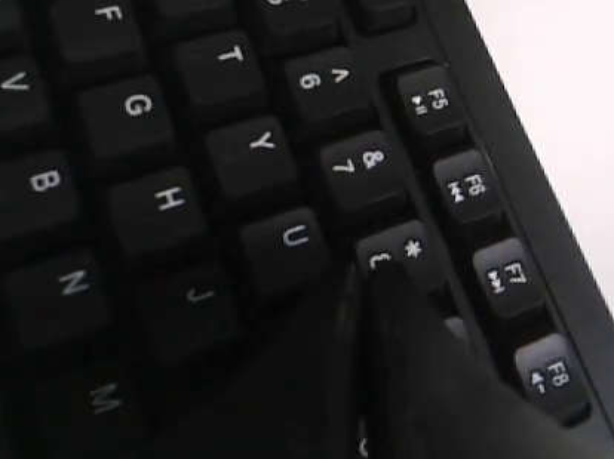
Looking at the gripper, is the keyboard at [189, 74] off to its left or its right? Reply in plain English. -> Should be left.
The keyboard: how far in front of the fingers, along the direction the hand points? Reply in plain English. -> The keyboard is 0.036 meters ahead.
Please report the up or down distance, in the wrist camera image, between the gripper's pointing line and the keyboard. Reply in plain English. -> Around 0.038 meters up, I think.
